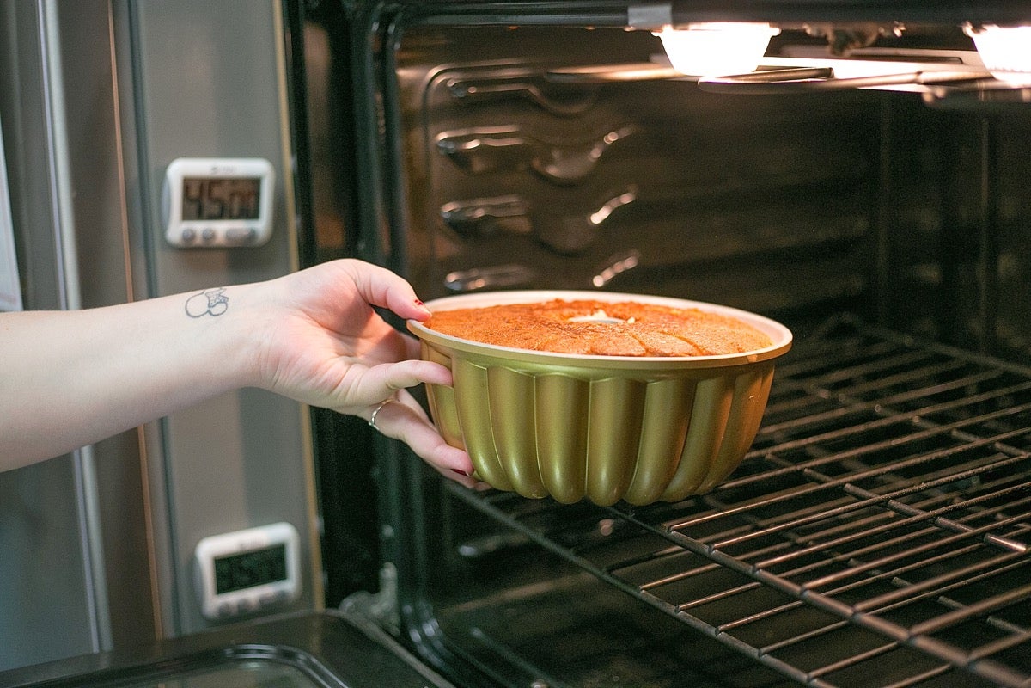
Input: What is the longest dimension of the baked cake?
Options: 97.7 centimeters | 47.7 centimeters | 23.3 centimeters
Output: 23.3 centimeters
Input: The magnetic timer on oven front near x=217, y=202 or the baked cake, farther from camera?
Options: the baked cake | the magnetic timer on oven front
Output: the magnetic timer on oven front
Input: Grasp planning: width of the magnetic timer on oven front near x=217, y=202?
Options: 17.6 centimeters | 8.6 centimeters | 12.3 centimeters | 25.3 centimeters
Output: 8.6 centimeters
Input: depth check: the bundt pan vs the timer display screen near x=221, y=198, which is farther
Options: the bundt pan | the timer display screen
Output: the timer display screen
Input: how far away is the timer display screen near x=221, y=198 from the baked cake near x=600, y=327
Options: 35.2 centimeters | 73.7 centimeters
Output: 35.2 centimeters
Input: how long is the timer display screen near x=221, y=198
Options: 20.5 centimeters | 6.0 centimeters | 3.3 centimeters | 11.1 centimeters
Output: 6.0 centimeters
